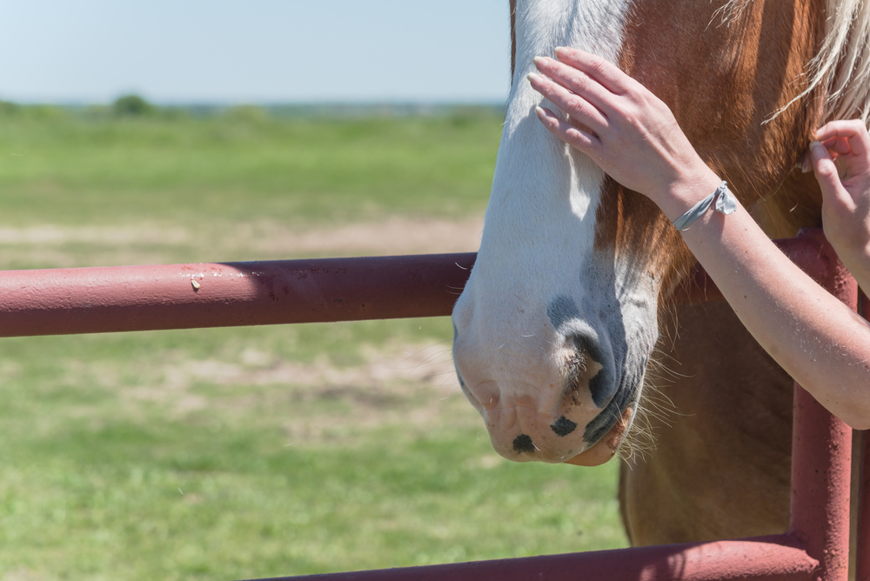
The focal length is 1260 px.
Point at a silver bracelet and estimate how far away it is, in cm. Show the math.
Position in the image: (705, 205)
Endpoints: (673, 226), (732, 194)
Size in the image = sqrt((732 - 673)**2 + (226 - 194)**2) = 67 px
True size ~ 5.8 cm
Depth = focal length * true size / size in the image = 1260 * 5.8 / 67 = 109.1 cm
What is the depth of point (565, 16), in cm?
113.6
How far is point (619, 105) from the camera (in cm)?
108.0
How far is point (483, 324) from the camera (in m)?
1.07
